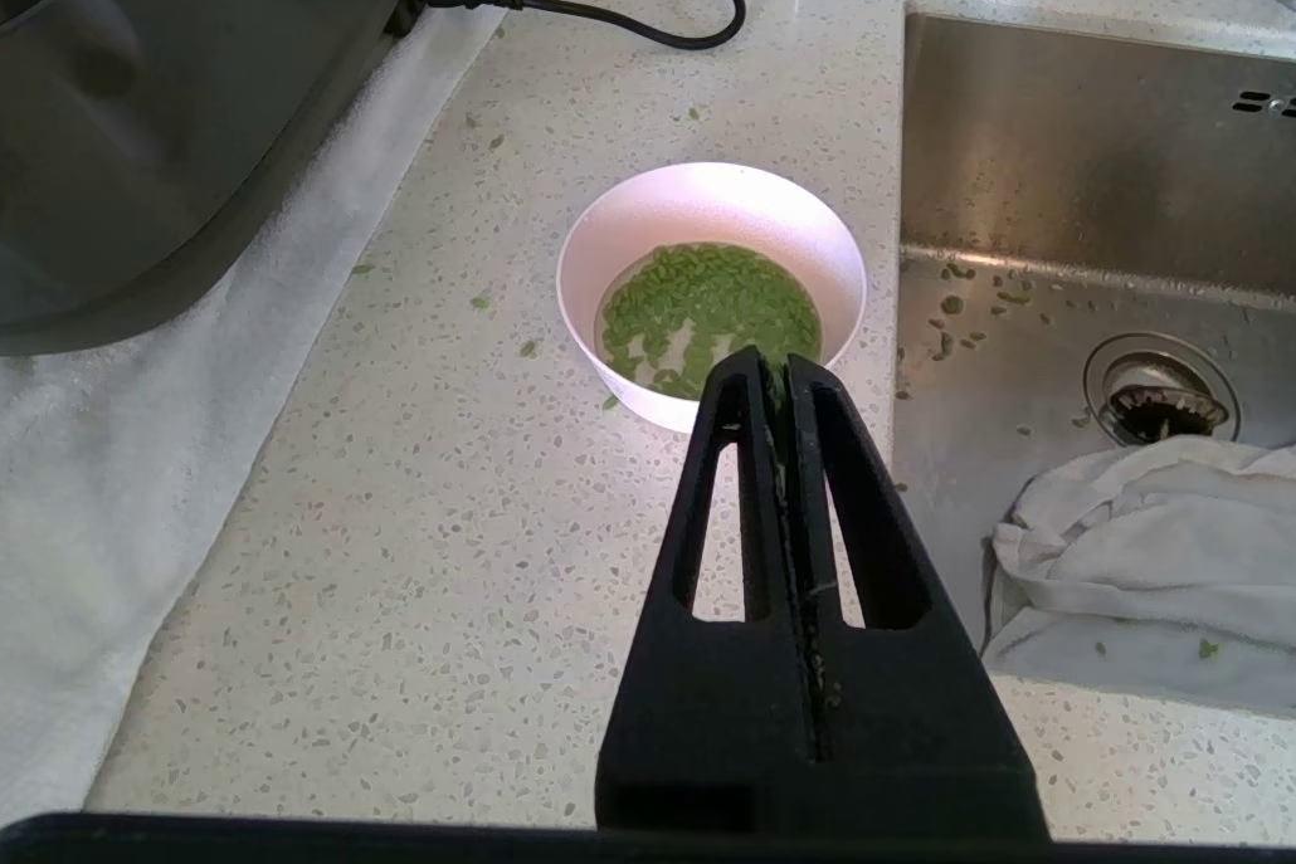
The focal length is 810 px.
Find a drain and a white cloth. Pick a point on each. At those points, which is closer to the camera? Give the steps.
Drain: pixel (1161, 394), depth ~ 60.6 cm
White cloth: pixel (1267, 579), depth ~ 53.4 cm
Comparison: 53.4 < 60.6
Closer to the camera: white cloth
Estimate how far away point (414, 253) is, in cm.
37.8
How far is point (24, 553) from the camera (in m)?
0.30
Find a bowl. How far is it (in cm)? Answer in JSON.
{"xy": [691, 201], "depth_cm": 33.8}
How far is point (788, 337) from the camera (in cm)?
34.4
